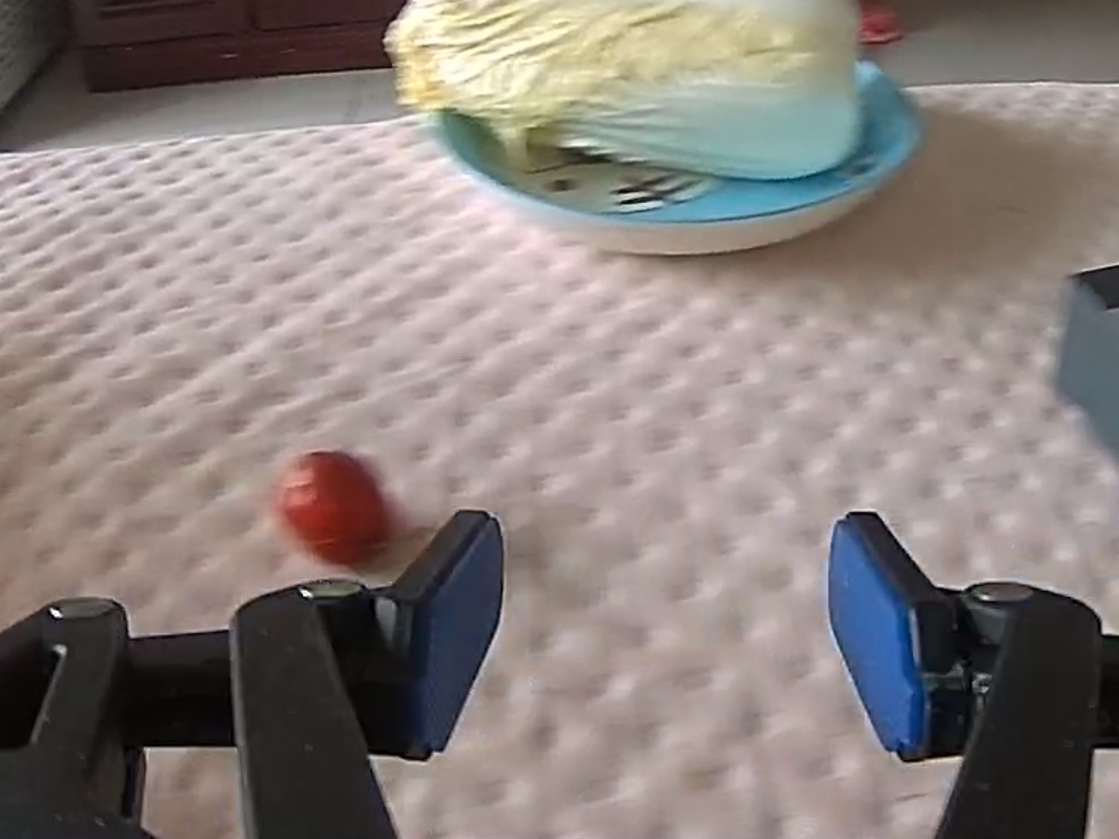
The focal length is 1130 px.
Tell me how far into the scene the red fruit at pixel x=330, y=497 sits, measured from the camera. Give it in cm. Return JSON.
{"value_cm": 29}
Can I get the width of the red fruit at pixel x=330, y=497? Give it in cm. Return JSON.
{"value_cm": 3}
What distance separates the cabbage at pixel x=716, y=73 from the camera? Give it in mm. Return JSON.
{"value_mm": 435}
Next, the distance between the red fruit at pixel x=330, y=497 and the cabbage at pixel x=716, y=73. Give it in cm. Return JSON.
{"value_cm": 23}
